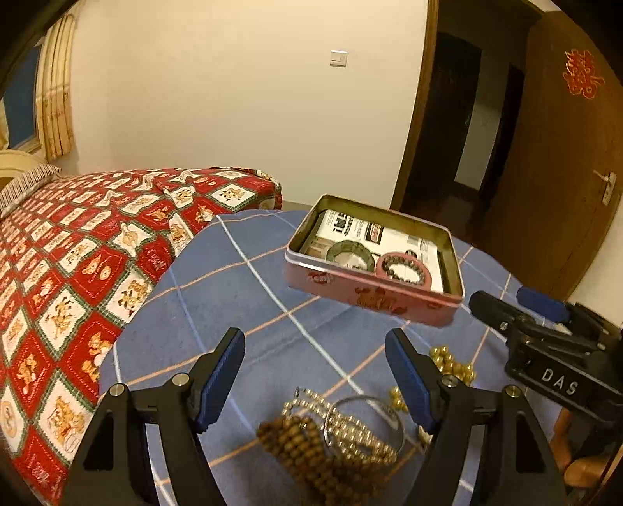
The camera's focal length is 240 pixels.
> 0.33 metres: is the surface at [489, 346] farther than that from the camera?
no
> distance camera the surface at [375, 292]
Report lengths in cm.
around 23.7 centimetres
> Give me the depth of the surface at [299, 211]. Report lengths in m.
around 0.409 metres
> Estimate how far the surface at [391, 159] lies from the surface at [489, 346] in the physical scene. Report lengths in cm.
around 126.8 centimetres
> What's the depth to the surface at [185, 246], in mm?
around 288 millimetres
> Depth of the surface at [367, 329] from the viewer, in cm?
around 23.6 centimetres
